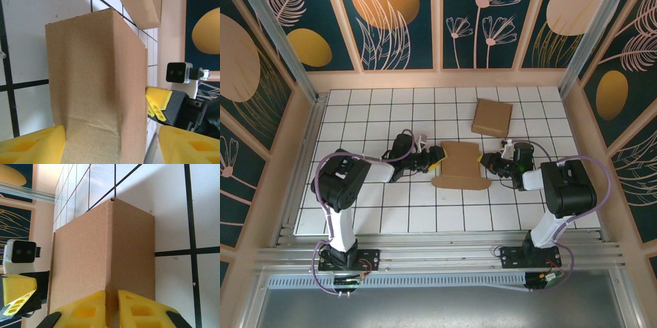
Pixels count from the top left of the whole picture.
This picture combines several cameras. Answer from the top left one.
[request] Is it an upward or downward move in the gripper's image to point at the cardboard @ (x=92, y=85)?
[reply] Up.
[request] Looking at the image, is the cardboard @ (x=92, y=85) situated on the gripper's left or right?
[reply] Left.
